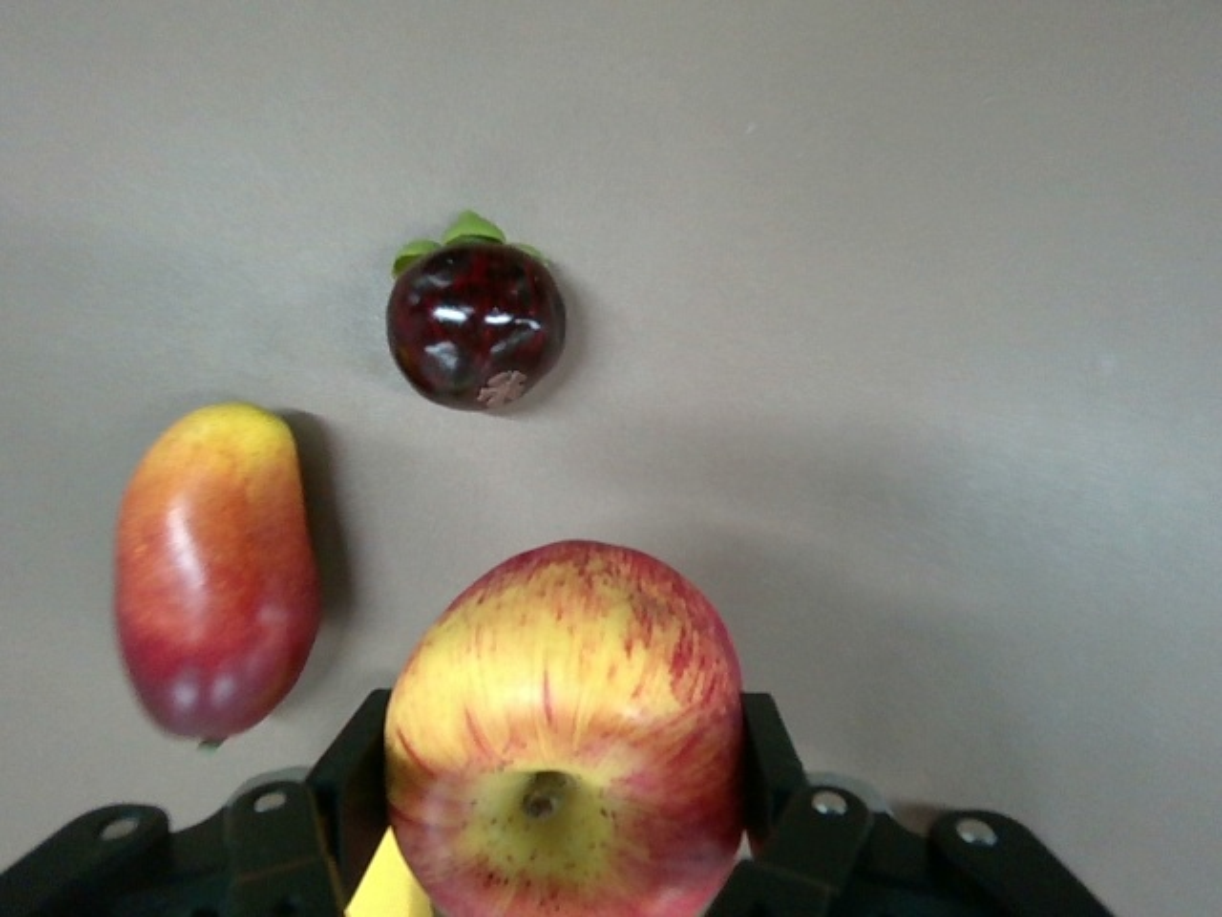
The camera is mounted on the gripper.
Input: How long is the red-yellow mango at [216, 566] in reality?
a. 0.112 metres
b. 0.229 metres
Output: a. 0.112 metres
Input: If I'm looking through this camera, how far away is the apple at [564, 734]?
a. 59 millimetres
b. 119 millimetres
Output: b. 119 millimetres
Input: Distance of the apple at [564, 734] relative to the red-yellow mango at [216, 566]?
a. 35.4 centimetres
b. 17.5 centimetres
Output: b. 17.5 centimetres
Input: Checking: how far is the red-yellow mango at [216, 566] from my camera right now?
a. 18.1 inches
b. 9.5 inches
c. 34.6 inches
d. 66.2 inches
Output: b. 9.5 inches
